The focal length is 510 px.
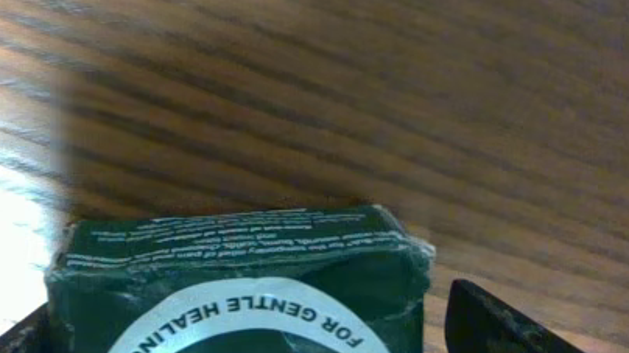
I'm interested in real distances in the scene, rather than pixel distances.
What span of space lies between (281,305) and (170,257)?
1.9 cm

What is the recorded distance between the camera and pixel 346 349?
0.081m

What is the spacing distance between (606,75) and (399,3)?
0.051 m

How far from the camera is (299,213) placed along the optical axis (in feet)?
0.330

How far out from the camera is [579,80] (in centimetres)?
11.7

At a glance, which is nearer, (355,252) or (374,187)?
(355,252)

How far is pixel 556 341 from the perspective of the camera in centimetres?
7.6

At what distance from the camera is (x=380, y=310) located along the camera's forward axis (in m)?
0.082

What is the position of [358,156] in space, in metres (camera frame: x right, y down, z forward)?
(0.009, -0.004, 0.107)

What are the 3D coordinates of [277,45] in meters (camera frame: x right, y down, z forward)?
(-0.007, -0.026, 0.098)

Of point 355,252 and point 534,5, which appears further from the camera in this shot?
point 534,5

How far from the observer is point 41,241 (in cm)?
9.4

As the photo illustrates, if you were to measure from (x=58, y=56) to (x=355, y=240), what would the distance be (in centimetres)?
6.3

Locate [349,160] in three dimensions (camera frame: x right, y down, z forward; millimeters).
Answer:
(7, -3, 107)

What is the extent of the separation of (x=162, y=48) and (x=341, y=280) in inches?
2.09

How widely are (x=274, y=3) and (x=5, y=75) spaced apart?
0.052 metres

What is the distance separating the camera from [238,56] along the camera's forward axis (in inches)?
3.78

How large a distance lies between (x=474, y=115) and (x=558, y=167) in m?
0.024

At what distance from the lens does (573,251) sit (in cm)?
12.7

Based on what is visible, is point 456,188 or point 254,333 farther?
point 456,188

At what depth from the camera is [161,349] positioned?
0.074m
